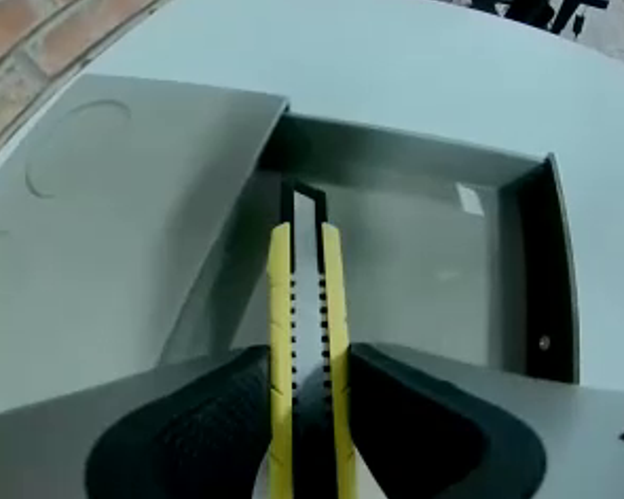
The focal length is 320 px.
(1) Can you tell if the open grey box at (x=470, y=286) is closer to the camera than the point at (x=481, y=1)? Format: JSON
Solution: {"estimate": true}
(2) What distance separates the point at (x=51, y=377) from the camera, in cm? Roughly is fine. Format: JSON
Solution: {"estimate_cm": 11}
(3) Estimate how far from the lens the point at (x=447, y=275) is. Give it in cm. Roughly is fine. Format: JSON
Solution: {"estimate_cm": 17}
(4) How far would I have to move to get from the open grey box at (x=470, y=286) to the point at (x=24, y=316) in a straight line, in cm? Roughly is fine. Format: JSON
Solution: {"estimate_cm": 22}
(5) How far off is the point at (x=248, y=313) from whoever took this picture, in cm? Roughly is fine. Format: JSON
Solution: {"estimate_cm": 16}
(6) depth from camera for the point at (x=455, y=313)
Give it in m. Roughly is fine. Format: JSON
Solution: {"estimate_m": 0.16}
